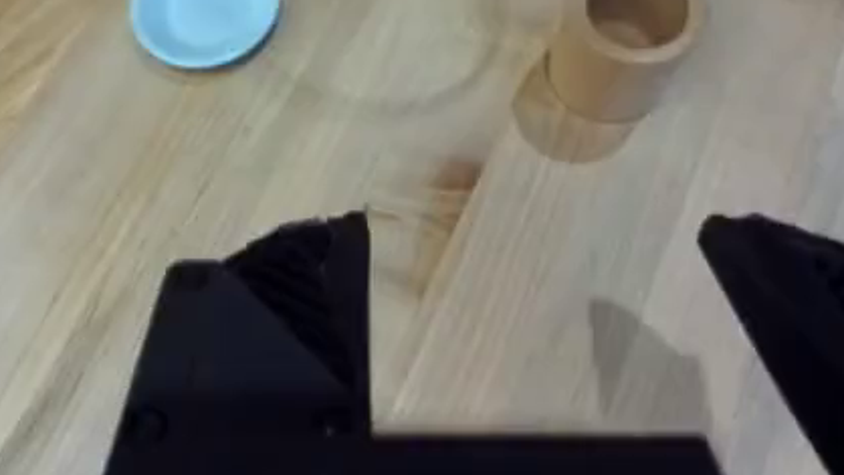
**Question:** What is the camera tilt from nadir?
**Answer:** 17°

